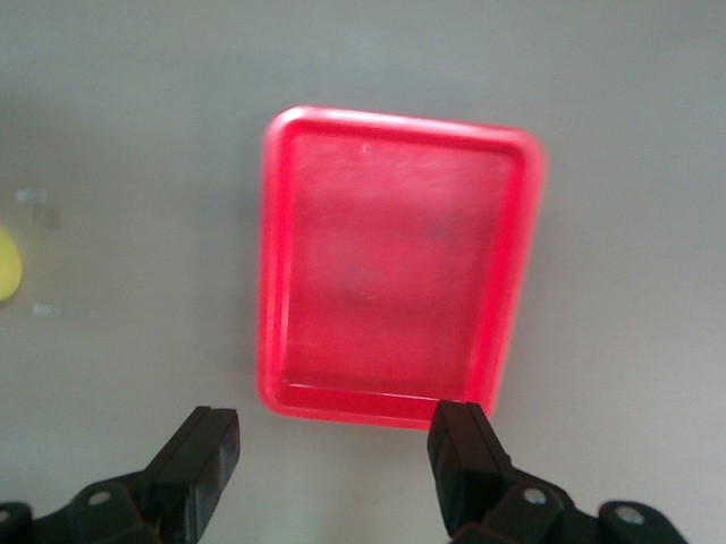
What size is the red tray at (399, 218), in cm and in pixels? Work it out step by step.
Real span: about 32.9 cm
Edges: (376, 424), (408, 118)
Span in pixels = sqrt((408 - 376)^2 + (424 - 118)^2) = 308 px
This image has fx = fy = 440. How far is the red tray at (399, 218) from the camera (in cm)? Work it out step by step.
Distance from the camera = focal length * real span / span in pixels = 440 * 32.9 / 308 = 47.0 cm
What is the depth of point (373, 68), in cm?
41.8
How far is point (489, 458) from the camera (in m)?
0.142
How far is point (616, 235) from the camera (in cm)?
45.7
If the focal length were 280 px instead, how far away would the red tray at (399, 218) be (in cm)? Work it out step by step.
Distance from the camera = focal length * real span / span in pixels = 280 * 32.9 / 308 = 29.9 cm
